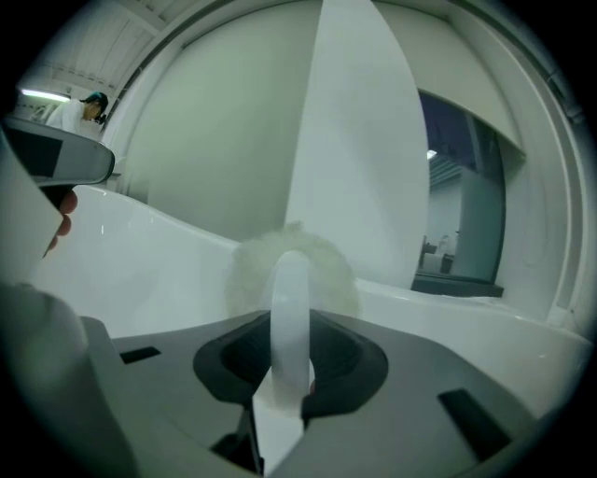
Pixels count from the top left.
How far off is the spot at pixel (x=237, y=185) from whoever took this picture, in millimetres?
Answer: 395 millimetres
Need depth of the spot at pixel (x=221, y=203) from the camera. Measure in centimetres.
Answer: 40.7 centimetres
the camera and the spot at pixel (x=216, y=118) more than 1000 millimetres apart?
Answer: no
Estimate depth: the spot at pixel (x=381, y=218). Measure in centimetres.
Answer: 17.9 centimetres
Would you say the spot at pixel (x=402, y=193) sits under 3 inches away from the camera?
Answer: no
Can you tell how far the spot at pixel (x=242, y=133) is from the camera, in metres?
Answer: 0.385 metres
